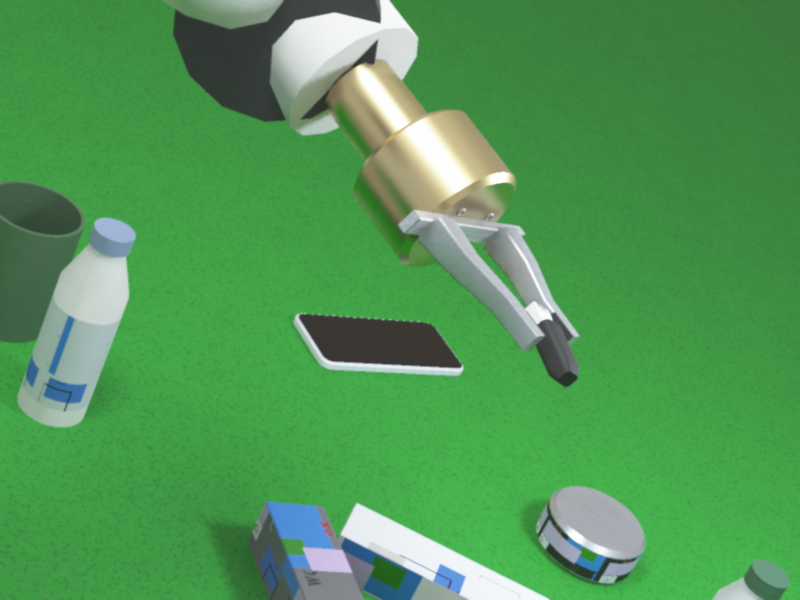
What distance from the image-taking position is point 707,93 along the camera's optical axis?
252.0 centimetres

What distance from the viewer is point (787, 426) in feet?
5.614

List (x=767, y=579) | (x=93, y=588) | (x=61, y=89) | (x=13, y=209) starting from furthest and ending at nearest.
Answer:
(x=61, y=89) > (x=13, y=209) > (x=767, y=579) > (x=93, y=588)

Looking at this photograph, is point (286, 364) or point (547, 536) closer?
point (547, 536)

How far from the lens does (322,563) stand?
3.834ft

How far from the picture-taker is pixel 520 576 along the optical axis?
4.321 ft

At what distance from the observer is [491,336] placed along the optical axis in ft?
5.329

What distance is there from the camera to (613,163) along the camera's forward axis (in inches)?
83.88

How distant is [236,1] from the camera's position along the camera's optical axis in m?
0.843

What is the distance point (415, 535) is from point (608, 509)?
210mm

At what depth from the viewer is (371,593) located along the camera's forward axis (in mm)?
1223

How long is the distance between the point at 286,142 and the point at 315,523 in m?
0.688

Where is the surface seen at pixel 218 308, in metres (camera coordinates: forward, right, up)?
(1.472, -0.157, -0.007)

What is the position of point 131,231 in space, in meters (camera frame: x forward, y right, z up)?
(1.199, -0.189, 0.048)

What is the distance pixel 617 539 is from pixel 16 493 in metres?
0.476

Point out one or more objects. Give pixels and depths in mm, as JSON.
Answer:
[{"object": "mug", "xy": [33, 254], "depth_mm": 1270}, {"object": "plug", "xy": [554, 348], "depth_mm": 829}]

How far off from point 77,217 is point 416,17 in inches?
42.01
